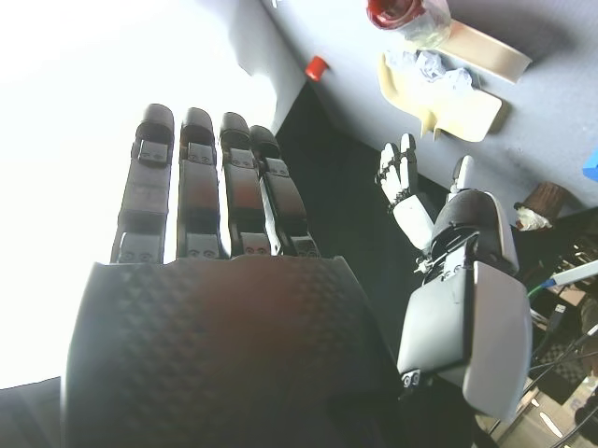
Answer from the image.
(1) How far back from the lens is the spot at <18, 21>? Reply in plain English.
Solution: The distance between the lens and the spot at <18, 21> is 0.334 m.
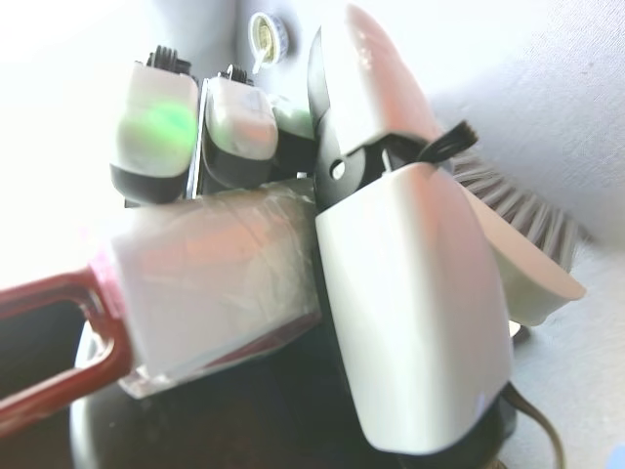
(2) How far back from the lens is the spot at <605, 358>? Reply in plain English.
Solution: The distance between the lens and the spot at <605, 358> is 0.203 m.
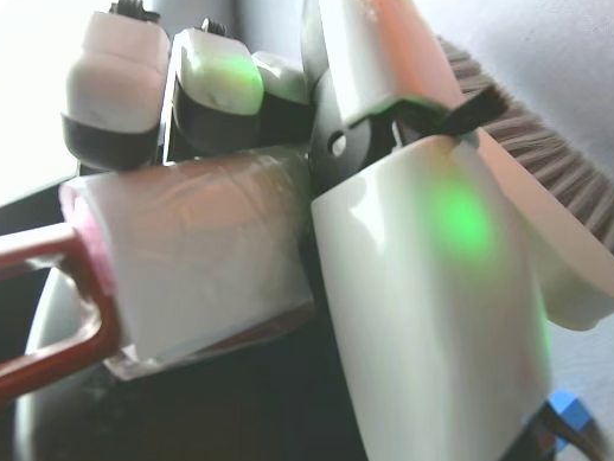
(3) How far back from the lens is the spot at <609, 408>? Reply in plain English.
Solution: The distance between the lens and the spot at <609, 408> is 0.264 m.
